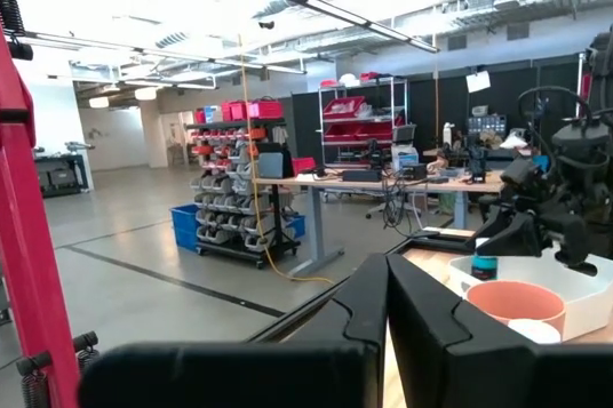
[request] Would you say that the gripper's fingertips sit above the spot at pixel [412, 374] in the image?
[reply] yes
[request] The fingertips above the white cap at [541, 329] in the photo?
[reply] yes
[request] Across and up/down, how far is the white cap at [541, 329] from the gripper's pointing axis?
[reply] 90 mm to the right; 71 mm down
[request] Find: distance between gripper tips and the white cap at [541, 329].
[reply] 132 mm
